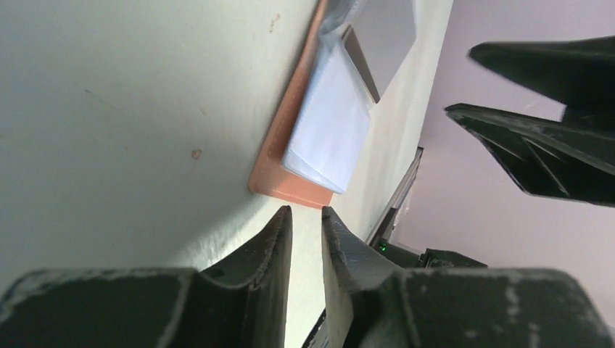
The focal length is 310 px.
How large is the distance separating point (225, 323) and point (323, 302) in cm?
29.6

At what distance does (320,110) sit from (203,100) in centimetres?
6.5

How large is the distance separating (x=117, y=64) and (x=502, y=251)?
815 millimetres

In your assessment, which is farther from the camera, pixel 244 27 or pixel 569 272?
pixel 569 272

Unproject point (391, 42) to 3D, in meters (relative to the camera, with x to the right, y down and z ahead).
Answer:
(0.050, -0.080, 0.187)

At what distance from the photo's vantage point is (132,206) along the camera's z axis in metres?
0.088

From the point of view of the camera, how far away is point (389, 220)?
49.8 centimetres

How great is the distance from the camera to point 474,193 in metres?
0.670

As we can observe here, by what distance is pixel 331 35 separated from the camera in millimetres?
141

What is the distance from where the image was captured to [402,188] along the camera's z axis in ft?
1.872

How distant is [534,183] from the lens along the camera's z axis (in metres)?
0.184

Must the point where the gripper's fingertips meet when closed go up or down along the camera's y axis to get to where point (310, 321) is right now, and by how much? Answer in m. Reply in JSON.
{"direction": "down", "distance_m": 0.124}

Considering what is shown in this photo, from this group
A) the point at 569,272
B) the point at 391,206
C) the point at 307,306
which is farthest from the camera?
the point at 569,272

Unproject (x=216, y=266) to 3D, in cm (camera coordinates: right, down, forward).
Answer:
(-2.4, 2.3, 7.9)

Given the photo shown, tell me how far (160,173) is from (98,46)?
0.038 m

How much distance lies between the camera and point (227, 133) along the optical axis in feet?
0.375

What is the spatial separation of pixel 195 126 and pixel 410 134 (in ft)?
1.439

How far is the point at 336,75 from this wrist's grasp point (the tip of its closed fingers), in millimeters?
68

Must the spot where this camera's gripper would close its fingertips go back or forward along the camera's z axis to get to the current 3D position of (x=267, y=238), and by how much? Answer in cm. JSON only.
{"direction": "back", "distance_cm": 4.8}

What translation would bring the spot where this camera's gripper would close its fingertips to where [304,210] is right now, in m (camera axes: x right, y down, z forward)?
(-0.001, 0.005, 0.053)

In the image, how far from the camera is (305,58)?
0.141 m

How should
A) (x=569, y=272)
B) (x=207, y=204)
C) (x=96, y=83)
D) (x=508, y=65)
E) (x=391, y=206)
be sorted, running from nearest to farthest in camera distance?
(x=96, y=83) → (x=207, y=204) → (x=508, y=65) → (x=391, y=206) → (x=569, y=272)

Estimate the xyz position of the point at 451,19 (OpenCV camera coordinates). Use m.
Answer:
(0.247, -0.270, 0.535)

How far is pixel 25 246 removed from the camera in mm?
68

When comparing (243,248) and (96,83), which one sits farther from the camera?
(243,248)

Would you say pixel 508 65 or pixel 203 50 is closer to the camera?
pixel 203 50

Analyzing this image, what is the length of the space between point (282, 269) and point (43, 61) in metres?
0.075
